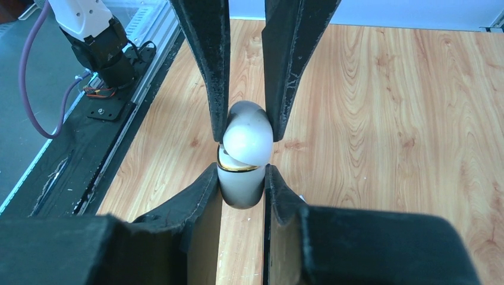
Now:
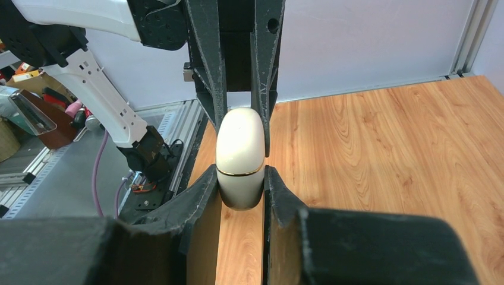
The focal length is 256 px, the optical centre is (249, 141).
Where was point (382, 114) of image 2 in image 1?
[400, 59]
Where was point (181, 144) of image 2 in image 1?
[153, 49]
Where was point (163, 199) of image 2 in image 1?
[121, 111]
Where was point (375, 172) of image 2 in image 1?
[375, 125]
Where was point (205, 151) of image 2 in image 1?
[182, 62]
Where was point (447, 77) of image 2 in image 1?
[488, 30]
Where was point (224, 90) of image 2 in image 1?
moved
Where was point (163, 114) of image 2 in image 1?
[137, 8]
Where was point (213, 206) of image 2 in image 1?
on the gripper
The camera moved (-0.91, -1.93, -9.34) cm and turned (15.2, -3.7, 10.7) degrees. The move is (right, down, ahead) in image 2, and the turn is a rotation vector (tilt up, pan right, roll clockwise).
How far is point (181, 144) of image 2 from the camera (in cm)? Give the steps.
In image 1: (153, 49)
Lens distortion: small
Without the rotation = (153, 49) rotated by (-15.2, 3.7, -10.7) degrees = (167, 138)
Disparity in x = 167 - 181 = -14 px
Pixels from centre = 167 - 249 = -82 px
Depth = (focal length * move right - pixels from centre * move ahead) / disparity = (256 * (-0.91) - (-82) * (-9.34)) / (-14) = (-232.96 - 765.88) / (-14) = -998.84 / (-14) = 71.3 cm
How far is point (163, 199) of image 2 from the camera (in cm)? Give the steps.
In image 1: (121, 111)
Lens distortion: small
Without the rotation = (121, 111) rotated by (-15.2, 3.7, -10.7) degrees = (142, 201)
Disparity in x = 142 - 163 = -21 px
Pixels from centre = 142 - 249 = -107 px
Depth = (focal length * move right - pixels from centre * move ahead) / disparity = (256 * (-0.91) - (-107) * (-9.34)) / (-21) = (-232.96 - 999.38) / (-21) = -1232.34 / (-21) = 58.7 cm
